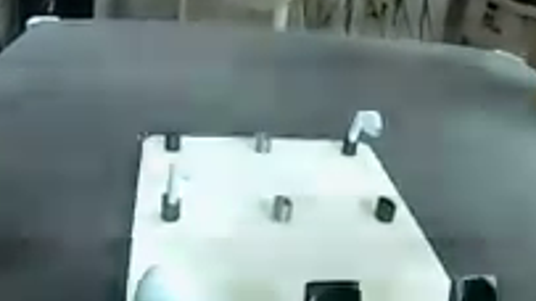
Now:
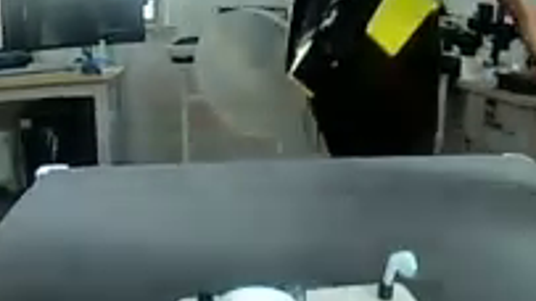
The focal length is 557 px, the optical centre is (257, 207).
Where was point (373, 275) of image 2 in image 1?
[339, 132]
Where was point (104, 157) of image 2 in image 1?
[98, 17]
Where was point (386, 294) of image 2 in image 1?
[350, 150]
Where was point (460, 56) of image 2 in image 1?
out of view
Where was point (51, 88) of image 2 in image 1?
out of view
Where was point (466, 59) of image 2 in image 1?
out of view
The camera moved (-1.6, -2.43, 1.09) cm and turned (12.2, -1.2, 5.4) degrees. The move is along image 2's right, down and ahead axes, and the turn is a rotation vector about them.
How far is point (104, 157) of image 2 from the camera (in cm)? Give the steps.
Match in image 1: (98, 17)
Lens distortion: too large to triangulate
Estimated depth ≈ 215.6 cm
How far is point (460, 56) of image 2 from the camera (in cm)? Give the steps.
Match in image 1: out of view, so can't triangulate
Estimated depth ≈ 181.8 cm
